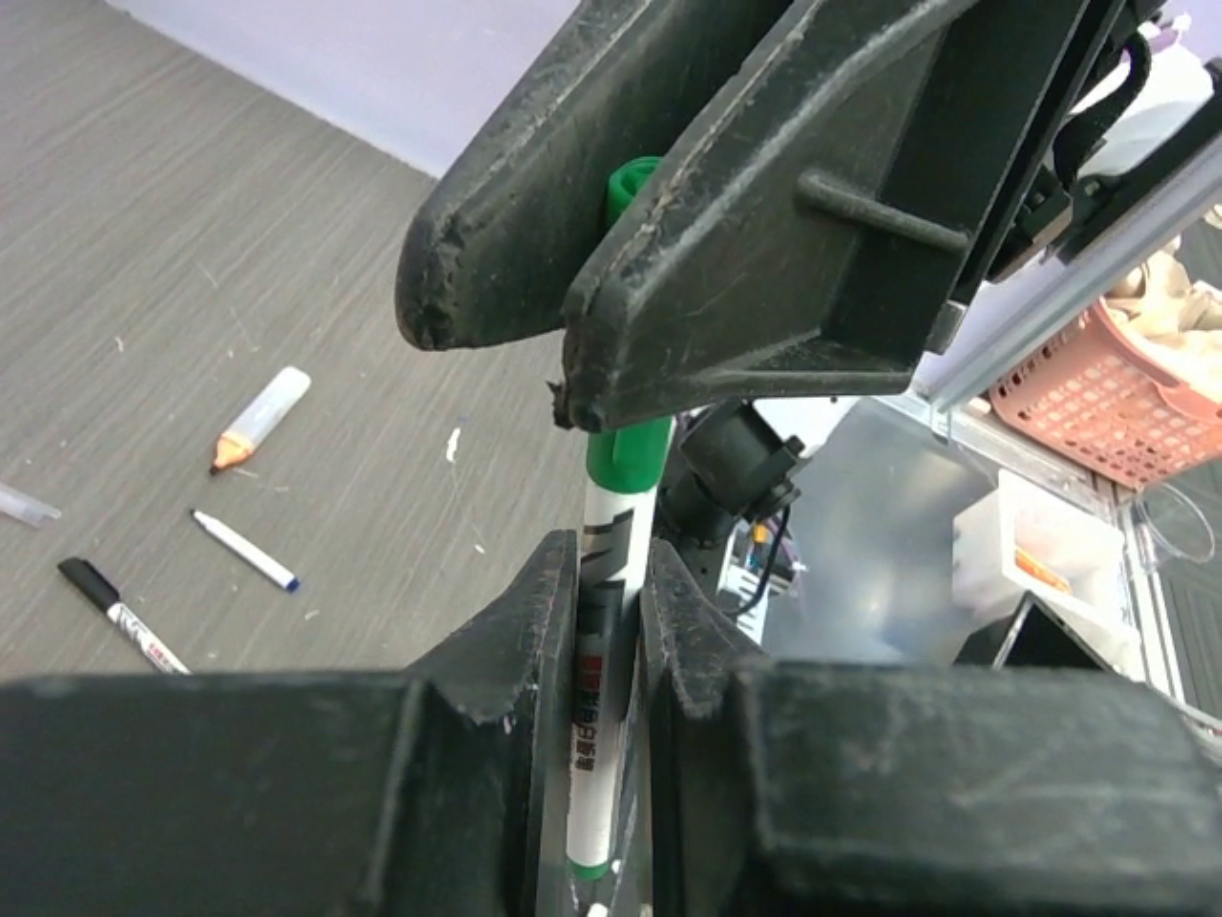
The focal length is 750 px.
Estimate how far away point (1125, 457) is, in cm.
85.9
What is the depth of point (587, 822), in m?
0.144
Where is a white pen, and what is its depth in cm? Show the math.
Pixel: (210, 524)
Edges: (191, 511), (297, 586)
Apparent span = sqrt((297 - 191)^2 + (586 - 511)^2) = 130 px
Real span: about 8.6 cm
Depth = focal length * real span / apparent span = 750 * 8.6 / 130 = 49.6 cm
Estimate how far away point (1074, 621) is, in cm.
65.8
